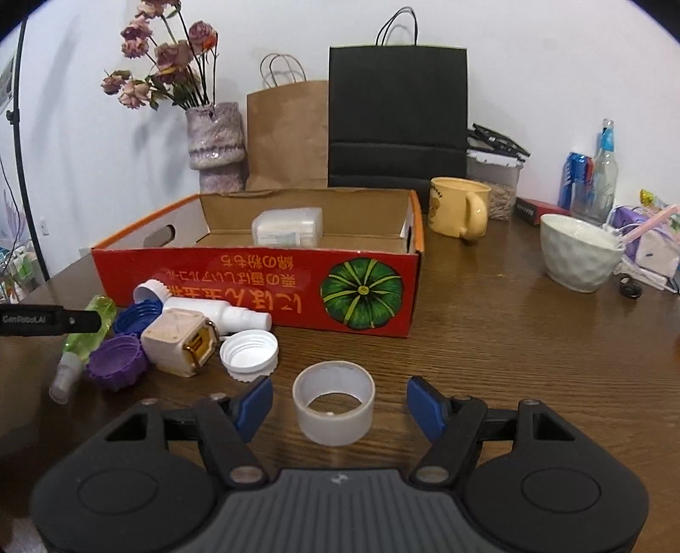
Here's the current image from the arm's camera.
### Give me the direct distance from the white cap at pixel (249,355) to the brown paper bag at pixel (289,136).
approx 53.8 cm

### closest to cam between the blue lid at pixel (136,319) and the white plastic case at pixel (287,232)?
The closer one is the blue lid.

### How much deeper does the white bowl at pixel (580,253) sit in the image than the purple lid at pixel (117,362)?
Something like 7.3 cm.

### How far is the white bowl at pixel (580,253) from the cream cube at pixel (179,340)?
Looks like 38.3 cm.

